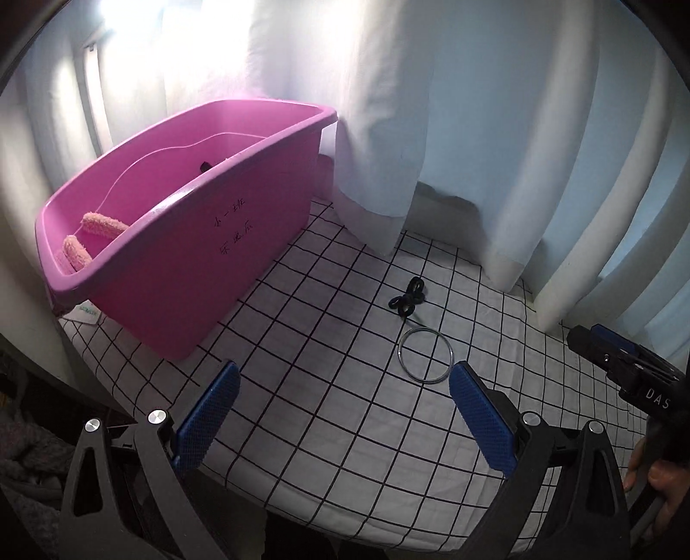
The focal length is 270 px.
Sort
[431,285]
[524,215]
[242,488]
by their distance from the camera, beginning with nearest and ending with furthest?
[242,488] → [524,215] → [431,285]

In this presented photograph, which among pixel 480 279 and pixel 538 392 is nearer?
pixel 538 392

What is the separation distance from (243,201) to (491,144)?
319 mm

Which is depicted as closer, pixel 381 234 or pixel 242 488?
pixel 242 488

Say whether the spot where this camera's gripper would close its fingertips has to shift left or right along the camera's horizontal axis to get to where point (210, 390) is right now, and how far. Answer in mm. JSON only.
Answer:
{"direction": "left", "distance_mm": 48}

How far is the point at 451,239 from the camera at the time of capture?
0.421 metres

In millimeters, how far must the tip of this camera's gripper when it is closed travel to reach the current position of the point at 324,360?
164

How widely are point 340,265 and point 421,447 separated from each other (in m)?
0.256

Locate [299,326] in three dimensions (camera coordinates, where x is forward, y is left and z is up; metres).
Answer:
(0.307, 0.055, -0.045)

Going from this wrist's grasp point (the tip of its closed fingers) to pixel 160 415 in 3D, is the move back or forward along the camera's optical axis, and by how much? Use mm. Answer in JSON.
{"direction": "back", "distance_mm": 68}

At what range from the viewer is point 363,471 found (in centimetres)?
21.7

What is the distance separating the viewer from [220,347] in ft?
0.913

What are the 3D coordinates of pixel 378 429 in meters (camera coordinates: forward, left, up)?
(0.245, -0.034, -0.145)

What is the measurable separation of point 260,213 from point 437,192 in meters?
0.267

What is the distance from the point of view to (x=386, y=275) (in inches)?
14.49

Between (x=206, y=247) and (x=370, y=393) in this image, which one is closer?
(x=206, y=247)

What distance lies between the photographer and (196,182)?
0.504 ft

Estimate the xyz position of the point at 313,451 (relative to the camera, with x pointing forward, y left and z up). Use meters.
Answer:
(0.225, 0.031, -0.161)

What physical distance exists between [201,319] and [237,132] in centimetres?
31.1

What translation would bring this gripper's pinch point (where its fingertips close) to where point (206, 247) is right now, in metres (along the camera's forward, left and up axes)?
(0.078, 0.121, 0.071)

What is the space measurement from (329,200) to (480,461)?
0.463m

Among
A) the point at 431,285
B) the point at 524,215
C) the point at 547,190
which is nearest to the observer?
the point at 547,190

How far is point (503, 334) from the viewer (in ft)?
1.077

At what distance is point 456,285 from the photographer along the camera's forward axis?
371 mm

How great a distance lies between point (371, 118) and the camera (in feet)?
0.815

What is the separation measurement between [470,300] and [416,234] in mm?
148

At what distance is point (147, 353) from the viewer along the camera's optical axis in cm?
25.6
